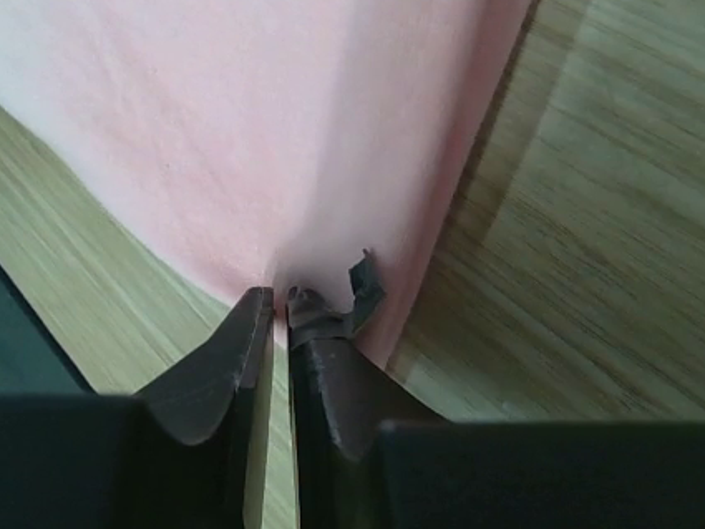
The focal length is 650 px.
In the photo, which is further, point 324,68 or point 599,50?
point 324,68

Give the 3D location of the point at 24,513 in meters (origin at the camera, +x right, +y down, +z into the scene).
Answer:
(-0.016, 0.012, 0.030)

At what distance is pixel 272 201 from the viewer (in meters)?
0.140

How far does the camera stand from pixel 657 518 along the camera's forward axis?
33 mm

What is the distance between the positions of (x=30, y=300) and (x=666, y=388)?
0.874 ft

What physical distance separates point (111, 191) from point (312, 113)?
3.07 inches

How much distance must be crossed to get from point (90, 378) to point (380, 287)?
183mm

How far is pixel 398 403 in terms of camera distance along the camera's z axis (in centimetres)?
8.4

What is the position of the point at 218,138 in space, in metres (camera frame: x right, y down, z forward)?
(-0.031, -0.029, 0.144)

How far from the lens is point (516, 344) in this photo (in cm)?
12.0

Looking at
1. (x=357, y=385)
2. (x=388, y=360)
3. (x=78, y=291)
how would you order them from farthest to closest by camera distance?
(x=78, y=291) > (x=388, y=360) > (x=357, y=385)

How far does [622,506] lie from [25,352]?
1.061ft

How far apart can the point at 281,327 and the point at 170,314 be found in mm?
95

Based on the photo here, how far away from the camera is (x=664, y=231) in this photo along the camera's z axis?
0.317ft

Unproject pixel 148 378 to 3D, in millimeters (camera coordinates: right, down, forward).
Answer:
(-73, 41, 227)

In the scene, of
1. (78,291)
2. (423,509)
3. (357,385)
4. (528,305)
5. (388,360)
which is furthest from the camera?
(78,291)

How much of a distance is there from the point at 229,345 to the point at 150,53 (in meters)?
0.081

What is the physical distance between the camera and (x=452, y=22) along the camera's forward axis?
0.100 m

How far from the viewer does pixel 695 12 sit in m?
0.085

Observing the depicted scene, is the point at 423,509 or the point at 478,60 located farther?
the point at 478,60

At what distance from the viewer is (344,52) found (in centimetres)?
11.5

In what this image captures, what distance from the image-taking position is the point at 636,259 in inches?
3.96

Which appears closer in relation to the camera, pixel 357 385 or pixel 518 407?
pixel 357 385
